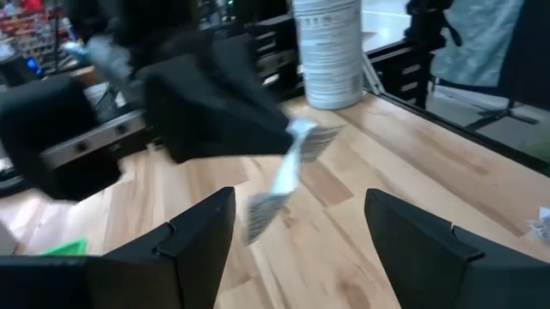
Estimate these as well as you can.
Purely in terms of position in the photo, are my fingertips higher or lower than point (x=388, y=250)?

higher

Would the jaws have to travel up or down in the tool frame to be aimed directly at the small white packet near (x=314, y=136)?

up

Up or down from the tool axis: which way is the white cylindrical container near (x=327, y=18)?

up

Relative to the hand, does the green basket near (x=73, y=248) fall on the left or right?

left

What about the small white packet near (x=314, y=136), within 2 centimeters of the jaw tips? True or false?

false

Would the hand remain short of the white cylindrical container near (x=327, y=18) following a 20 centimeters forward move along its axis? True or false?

true

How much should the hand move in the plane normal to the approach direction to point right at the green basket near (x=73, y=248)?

8.1 inches left, 4.6 inches down

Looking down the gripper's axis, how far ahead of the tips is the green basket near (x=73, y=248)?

4.8 inches

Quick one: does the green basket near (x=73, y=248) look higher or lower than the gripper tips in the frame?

lower

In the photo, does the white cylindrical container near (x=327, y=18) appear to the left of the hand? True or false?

false

